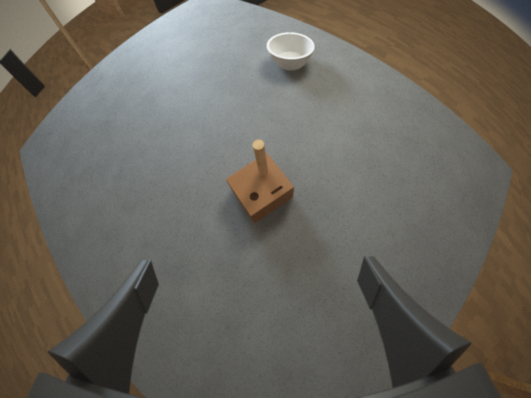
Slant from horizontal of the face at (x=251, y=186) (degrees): 0
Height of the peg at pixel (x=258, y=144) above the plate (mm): 65
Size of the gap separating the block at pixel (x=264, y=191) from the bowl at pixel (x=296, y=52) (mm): 186
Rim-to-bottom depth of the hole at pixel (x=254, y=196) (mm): 10
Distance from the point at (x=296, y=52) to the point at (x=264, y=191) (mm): 306
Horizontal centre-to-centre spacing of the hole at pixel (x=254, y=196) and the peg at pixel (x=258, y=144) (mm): 35
